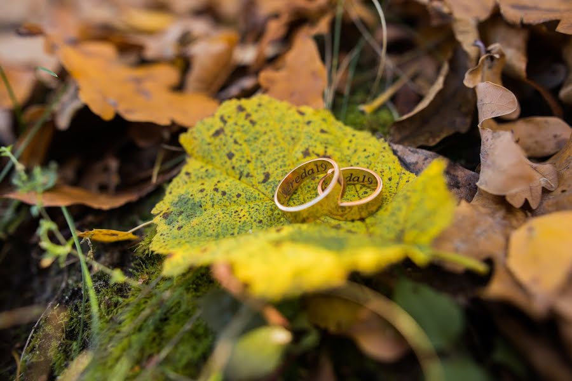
Query: Would you say the yellow leaf fragment at <250, 213> or the dry brown leaf at <131, 87> is farther from the camera?
Result: the dry brown leaf
Query: Quick one: depth of the pair of gold rings? In metres, please.
Result: 0.143 m
Query: In this picture, how far from the camera is the spot at <518, 85>? In metres, please.
Result: 0.188 m
Query: which one closer to camera, the spot at <2, 96> or the gold wedding ring at <318, 202>?
Result: the gold wedding ring at <318, 202>
Query: I want the one farther from the camera, the spot at <392, 307> or the spot at <548, 129>.
Result: the spot at <548, 129>
Query: Please determine how far apart the yellow leaf fragment at <250, 213> and the gold wedding ring at <318, 202> are. In metres, please.
Result: 0.024 m
